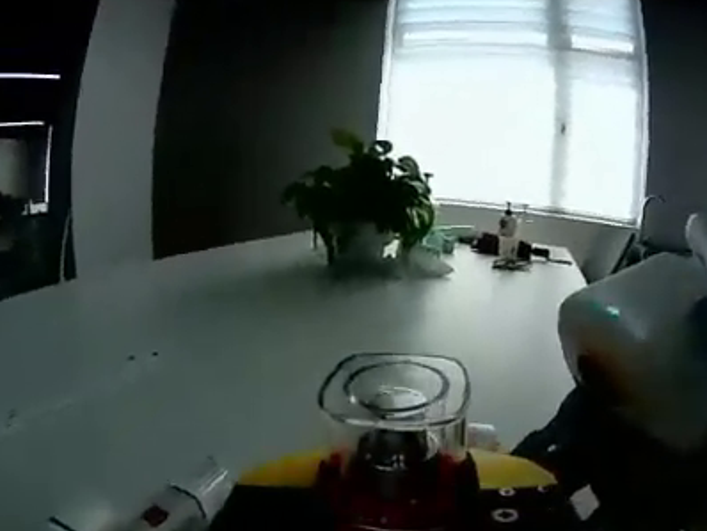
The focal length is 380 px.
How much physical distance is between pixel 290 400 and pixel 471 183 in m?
2.237

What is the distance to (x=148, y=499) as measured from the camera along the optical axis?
0.684 ft

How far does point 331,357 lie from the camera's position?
0.469 m

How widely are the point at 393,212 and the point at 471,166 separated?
1648 mm

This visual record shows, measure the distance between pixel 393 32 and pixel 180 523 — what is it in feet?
9.641

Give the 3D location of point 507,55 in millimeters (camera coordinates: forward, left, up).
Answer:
(2068, -972, 1420)

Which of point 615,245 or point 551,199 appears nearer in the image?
point 615,245

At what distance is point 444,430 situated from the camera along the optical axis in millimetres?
88

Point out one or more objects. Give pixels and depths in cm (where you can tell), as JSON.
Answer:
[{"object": "potted plant", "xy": [359, 203], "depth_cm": 90.0}, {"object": "clear cap", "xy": [393, 407]}, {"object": "white table", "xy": [164, 372], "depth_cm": 40.4}]

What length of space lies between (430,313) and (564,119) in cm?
204.7

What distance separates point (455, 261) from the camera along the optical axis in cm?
111.3

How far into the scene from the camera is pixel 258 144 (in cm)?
288.4

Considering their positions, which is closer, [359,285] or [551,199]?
[359,285]

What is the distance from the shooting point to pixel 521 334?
1.780ft

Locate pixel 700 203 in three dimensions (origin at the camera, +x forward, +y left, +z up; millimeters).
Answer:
(1561, -2132, 433)

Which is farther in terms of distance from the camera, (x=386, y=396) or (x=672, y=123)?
(x=672, y=123)

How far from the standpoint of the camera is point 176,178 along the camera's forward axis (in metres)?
3.026

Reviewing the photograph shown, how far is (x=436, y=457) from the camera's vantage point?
88mm
